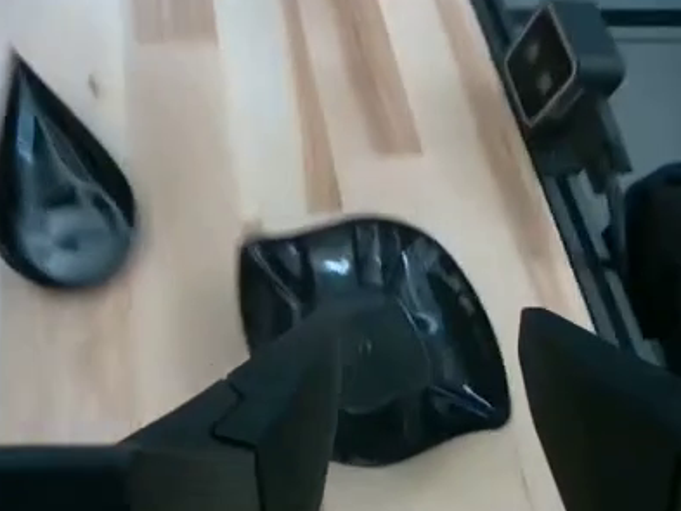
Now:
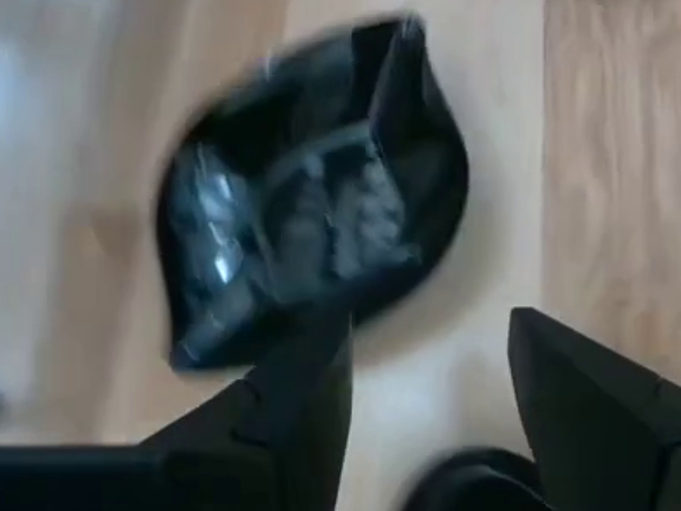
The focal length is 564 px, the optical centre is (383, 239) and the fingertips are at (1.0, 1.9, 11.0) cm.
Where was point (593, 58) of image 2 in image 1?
[33, 357]
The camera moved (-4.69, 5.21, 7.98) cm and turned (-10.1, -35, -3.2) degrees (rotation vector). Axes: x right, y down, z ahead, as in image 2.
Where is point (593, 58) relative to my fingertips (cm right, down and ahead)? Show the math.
Same point in image 1: (33, 357)
Lens distortion: small
Without the rotation = (33, 357) rotated by (10.1, 35, 3.2) degrees = (415, 236)
Disparity in x = 415 − 593 = -178 px
Pixels from centre = 415 − 383 = 32 px
Depth = (focal length × move right − pixels from centre × move ahead) ÷ disparity = (564 × (-4.69) − 32 × 7.98) ÷ (-178) = (-2645.16 − 255.36) ÷ (-178) = -2900.52 ÷ (-178) = 16.3 cm
Right of the camera = (x − centre x) × depth ÷ focal length = (593 − 383) × 16.3 ÷ 564 = 6.1 cm
Down from the camera = (y − centre y) × depth ÷ focal length = (58 − 239) × 16.3 ÷ 564 = -5.2 cm
From the fingertips = (right, down, depth) − fingertips = (6.1, -5.2, 16.3) − (1.0, 1.9, 11.0) = (5.1, -7.1, 5.3) cm
Is that point where the fingertips would close? no
